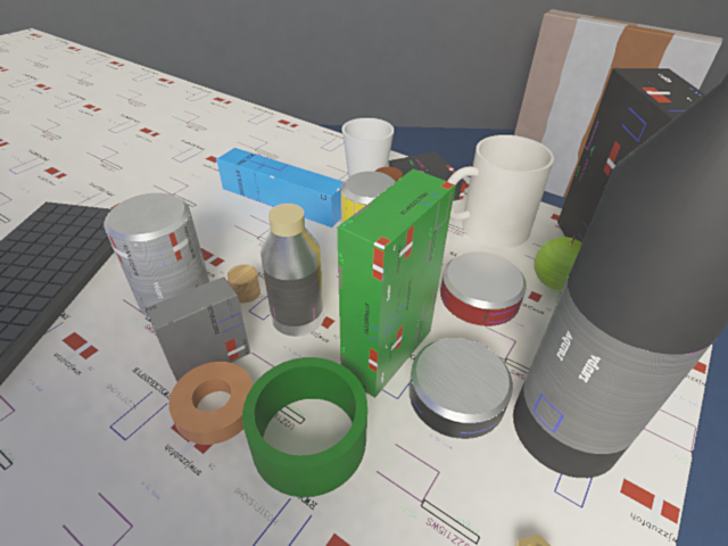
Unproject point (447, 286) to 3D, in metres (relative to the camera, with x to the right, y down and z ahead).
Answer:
(0.085, 0.013, 0.481)

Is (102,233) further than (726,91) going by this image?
Yes

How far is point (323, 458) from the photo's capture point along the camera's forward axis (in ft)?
1.076

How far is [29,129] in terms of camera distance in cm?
78.8

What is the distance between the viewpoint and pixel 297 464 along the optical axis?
325 mm

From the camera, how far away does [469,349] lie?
1.369 feet

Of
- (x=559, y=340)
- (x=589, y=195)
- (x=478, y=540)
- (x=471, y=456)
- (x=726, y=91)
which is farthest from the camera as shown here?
(x=589, y=195)

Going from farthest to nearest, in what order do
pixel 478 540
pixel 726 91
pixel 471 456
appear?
pixel 471 456
pixel 478 540
pixel 726 91

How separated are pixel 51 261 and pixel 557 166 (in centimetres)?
224.2

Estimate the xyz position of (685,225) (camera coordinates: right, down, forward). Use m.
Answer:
(0.148, -0.022, 0.219)

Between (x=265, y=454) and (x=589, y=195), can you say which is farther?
(x=589, y=195)

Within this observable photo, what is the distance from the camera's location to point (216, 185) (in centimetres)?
67.0

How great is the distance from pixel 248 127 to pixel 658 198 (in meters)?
0.701

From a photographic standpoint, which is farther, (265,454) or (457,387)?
(457,387)

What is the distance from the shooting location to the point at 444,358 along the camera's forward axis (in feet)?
1.344

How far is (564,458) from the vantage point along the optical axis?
35.8 centimetres

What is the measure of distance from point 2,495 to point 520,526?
38.2cm

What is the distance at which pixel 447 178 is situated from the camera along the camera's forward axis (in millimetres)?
641

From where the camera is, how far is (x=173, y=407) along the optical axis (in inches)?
15.27

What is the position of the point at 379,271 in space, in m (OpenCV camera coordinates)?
(0.010, -0.001, 0.319)

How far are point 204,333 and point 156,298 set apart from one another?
8.6cm

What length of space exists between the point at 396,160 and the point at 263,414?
0.418m

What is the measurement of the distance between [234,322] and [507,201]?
0.324 meters
